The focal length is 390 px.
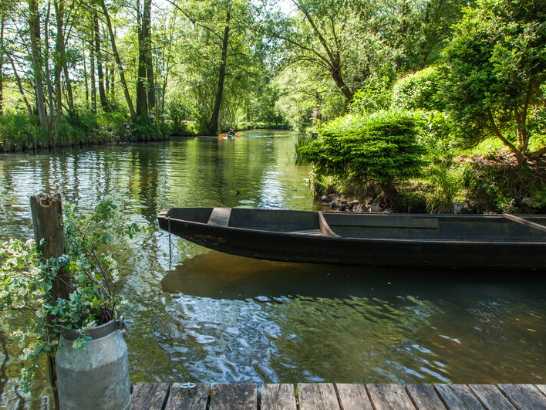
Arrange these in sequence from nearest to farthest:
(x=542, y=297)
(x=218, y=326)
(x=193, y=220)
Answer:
(x=218, y=326), (x=542, y=297), (x=193, y=220)

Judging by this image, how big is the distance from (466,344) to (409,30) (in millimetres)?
16236

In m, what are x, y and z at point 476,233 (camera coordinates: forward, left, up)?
(7.34, -3.77, -0.53)

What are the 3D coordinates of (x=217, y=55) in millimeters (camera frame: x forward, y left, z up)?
(32912, 4670, 12476)

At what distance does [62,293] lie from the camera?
238 cm

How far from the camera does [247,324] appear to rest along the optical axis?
472 centimetres

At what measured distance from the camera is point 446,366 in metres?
3.96

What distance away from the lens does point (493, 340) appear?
447 centimetres

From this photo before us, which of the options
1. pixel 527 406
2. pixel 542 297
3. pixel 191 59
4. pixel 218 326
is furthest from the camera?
pixel 191 59

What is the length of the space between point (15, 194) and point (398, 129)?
978 centimetres

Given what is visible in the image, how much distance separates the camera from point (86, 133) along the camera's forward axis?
23.5 meters

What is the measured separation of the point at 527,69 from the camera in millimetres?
7564

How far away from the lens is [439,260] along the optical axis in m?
6.14

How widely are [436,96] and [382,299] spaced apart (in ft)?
19.9

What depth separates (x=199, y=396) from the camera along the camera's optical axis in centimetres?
263

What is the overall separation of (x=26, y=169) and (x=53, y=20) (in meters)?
10.4

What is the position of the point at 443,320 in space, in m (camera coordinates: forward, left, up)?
(4.91, -2.12, -1.44)

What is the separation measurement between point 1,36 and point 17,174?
11.7 metres

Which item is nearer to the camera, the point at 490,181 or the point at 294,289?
the point at 294,289

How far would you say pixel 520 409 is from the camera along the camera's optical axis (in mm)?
2624

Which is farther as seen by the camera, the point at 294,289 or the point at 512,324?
the point at 294,289

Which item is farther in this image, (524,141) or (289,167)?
(289,167)

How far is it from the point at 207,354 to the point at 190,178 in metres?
10.9
